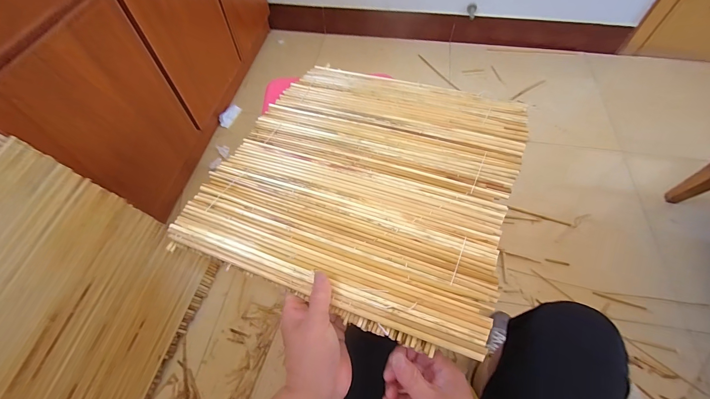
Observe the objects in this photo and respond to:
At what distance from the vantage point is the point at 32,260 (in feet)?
1.733

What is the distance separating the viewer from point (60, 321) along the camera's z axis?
0.560 metres

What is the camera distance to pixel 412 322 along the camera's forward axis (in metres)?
0.319

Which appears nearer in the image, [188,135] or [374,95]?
[374,95]

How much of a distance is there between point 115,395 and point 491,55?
1681mm

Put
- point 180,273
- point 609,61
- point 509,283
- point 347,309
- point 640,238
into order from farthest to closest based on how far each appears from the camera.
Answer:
point 609,61 > point 640,238 > point 509,283 > point 180,273 > point 347,309

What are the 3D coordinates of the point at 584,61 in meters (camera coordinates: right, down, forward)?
(0.993, -0.595, 1.352)

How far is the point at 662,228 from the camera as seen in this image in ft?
2.987

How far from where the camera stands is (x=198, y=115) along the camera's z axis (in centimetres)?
101.5

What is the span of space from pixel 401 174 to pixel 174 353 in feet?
2.344

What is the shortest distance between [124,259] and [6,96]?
1.128ft

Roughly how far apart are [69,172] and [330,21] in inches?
48.12

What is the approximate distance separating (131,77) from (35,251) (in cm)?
44.0

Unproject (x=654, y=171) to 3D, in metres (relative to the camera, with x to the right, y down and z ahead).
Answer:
(1.343, -0.127, 1.400)

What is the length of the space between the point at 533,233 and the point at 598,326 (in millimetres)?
619

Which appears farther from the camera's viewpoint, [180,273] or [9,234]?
[180,273]

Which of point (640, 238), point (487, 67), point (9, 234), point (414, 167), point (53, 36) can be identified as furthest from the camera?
point (487, 67)

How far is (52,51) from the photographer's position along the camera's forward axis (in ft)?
1.903

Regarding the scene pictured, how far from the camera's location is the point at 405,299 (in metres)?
0.330

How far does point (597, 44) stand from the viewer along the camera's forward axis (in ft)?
4.440

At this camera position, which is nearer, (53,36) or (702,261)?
(53,36)

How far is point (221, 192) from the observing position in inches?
16.97

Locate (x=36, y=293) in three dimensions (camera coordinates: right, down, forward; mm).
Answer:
(-540, 160, 531)
